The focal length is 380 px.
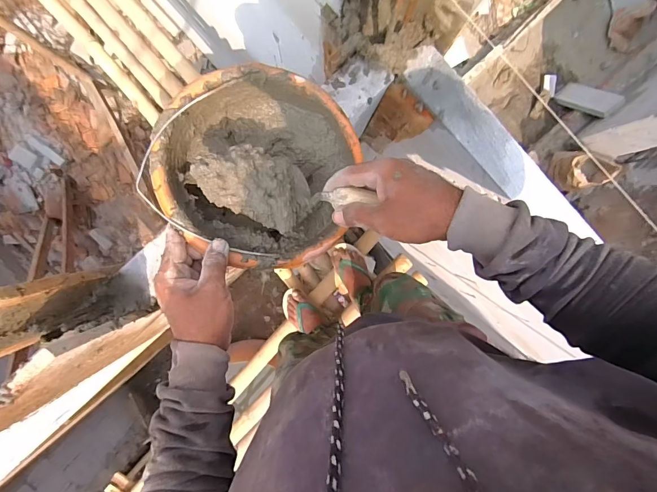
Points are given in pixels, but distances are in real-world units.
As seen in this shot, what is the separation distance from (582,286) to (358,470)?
24.3 centimetres

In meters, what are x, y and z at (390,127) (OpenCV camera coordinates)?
(0.134, -0.255, 0.822)

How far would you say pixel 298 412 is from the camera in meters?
0.326

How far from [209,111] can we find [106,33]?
129.5 centimetres

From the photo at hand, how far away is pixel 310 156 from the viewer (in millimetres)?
530

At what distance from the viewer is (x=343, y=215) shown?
0.413 m

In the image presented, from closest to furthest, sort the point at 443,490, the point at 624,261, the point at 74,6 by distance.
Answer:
the point at 443,490 → the point at 624,261 → the point at 74,6

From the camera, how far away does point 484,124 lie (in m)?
0.666

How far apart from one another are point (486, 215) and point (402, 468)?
217mm

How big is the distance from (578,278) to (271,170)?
326mm

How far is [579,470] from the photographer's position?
19.0 centimetres

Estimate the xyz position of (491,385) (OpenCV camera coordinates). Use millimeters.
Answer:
(117, 100, 275)

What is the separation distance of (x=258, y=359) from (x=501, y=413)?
131.3 centimetres

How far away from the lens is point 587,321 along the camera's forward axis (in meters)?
0.348

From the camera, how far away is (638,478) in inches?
7.23

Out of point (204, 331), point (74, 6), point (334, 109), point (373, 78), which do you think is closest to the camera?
point (204, 331)

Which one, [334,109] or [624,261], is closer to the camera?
[624,261]

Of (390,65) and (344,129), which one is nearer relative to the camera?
(344,129)

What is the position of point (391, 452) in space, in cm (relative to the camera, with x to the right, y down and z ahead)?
(3.9, 12.7, 23.6)

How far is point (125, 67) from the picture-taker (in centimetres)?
147.9

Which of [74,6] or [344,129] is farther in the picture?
[74,6]

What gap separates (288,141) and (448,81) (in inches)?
12.58

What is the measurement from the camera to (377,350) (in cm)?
35.8
